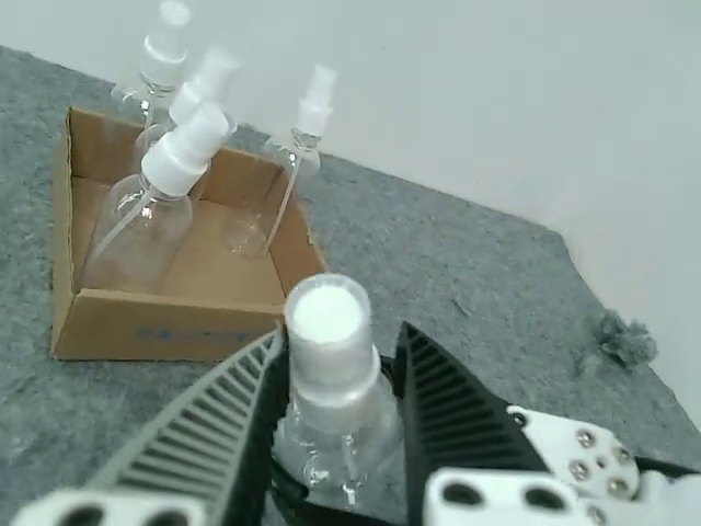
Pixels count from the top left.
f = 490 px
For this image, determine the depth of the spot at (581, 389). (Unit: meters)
0.541 m.
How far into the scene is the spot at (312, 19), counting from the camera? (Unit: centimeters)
Close to 49.6 cm.
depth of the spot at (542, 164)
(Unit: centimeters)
The spot at (542, 164) sits about 69.8 cm away.
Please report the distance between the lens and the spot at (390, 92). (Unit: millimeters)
571 mm, roughly.
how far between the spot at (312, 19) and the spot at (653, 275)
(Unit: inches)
Straight line: 21.6 in.
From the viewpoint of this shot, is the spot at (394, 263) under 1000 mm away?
yes
